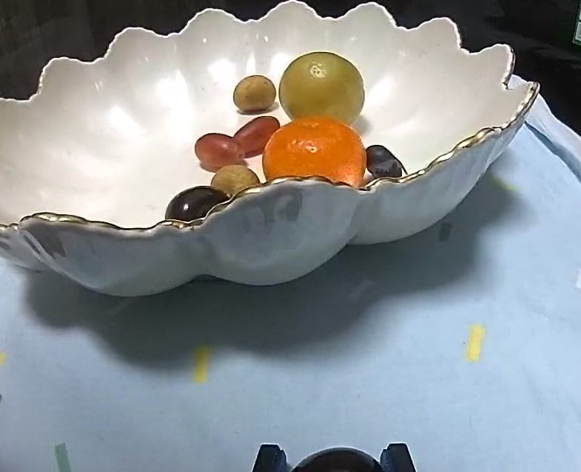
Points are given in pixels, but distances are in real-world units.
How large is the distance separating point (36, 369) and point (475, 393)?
0.161 metres

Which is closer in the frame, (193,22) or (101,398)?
(101,398)

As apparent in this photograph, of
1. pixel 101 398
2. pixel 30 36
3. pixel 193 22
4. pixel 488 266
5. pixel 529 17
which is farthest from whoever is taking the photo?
pixel 30 36

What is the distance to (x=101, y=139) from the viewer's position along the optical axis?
0.912 feet

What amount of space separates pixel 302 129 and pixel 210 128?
0.372 feet

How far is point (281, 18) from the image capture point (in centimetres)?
32.2

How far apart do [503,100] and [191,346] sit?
0.164 metres

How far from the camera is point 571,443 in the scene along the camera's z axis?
4.32 inches

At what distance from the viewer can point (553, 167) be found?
236 mm

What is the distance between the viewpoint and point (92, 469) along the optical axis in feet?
0.396

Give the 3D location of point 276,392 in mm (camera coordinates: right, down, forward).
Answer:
(-5, 49, 139)

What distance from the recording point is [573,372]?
0.426ft

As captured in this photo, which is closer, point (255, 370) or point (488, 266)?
point (255, 370)

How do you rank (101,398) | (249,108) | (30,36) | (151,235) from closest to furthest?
(151,235)
(101,398)
(249,108)
(30,36)

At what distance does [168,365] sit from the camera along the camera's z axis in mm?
152

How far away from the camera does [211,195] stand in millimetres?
183

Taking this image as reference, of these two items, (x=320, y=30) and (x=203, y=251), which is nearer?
(x=203, y=251)

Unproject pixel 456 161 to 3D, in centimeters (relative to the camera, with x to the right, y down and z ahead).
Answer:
(4.6, -2.3, 12.4)

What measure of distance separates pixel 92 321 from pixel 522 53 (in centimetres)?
44.7

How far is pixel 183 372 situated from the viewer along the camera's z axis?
14.9 cm

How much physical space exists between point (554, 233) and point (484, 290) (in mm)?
59

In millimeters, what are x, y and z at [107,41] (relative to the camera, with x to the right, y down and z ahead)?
(-284, -314, 630)

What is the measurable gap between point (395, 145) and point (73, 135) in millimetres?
196
